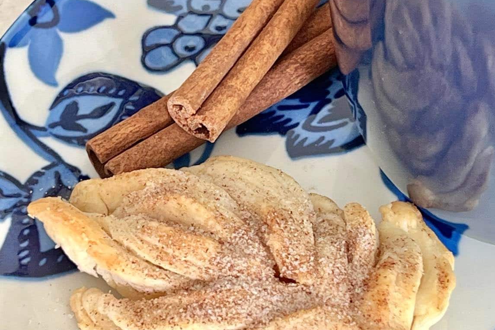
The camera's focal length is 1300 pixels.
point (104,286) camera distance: 28 centimeters
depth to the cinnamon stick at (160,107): 30 centimeters
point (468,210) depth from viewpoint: 27 centimeters
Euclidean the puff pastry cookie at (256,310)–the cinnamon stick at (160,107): 7 centimeters
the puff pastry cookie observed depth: 26 centimeters
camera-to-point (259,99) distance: 31 centimeters
